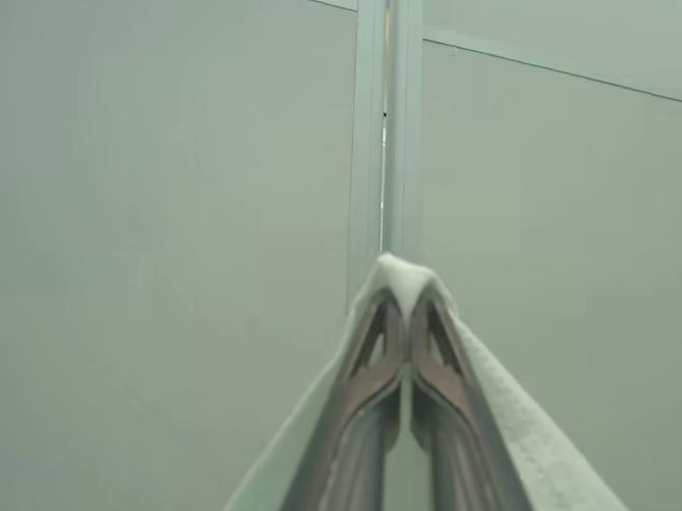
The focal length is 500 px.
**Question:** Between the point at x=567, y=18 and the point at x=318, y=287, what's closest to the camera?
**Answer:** The point at x=318, y=287.

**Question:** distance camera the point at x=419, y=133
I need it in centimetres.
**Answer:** Roughly 53.1 centimeters.

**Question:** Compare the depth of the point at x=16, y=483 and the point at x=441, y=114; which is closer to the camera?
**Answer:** The point at x=16, y=483.

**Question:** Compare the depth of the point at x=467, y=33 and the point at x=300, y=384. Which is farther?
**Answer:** The point at x=467, y=33.

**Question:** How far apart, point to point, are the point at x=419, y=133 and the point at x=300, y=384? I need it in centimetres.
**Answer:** Roughly 28.5 centimeters.

